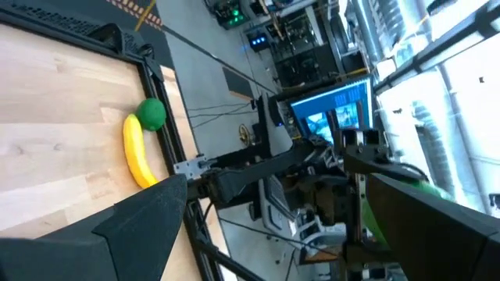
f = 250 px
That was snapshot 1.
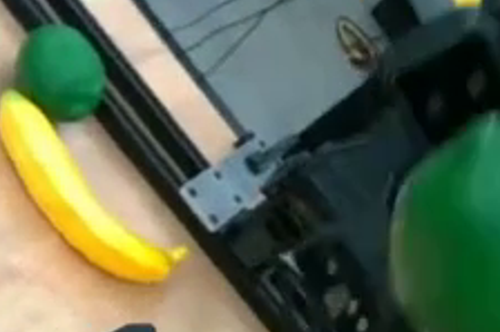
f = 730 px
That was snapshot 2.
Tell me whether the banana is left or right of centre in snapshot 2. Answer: left
